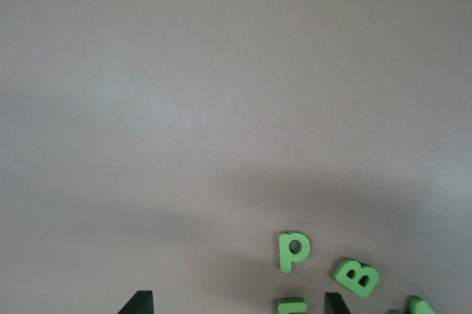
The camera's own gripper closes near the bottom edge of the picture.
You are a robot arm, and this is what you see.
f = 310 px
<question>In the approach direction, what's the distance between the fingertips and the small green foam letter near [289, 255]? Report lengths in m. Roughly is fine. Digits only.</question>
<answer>0.08</answer>
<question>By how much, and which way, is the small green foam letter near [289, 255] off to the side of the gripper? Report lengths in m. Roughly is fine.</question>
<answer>right by 0.04</answer>
